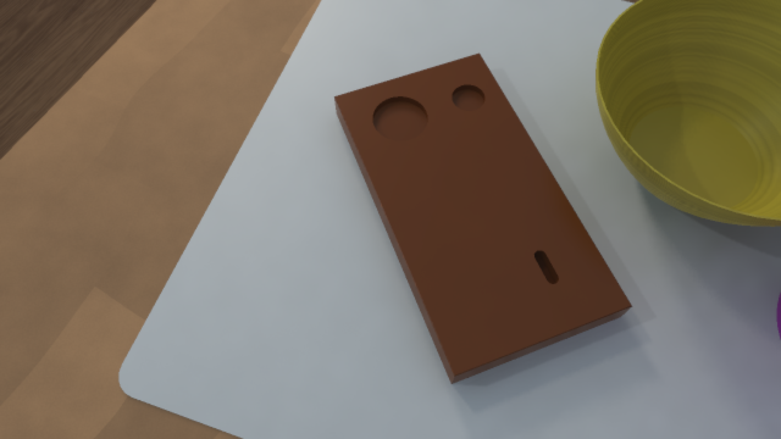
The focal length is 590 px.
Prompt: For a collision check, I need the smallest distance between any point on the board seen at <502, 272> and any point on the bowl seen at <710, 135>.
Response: Roughly 3.2 cm

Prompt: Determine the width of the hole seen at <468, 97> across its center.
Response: Roughly 1.9 cm

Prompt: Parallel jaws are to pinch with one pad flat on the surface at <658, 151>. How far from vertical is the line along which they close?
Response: Roughly 0 degrees

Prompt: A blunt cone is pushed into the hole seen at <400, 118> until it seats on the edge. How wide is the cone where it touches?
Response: Roughly 3.1 cm

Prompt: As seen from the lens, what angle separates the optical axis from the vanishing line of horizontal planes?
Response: Roughly 62 degrees

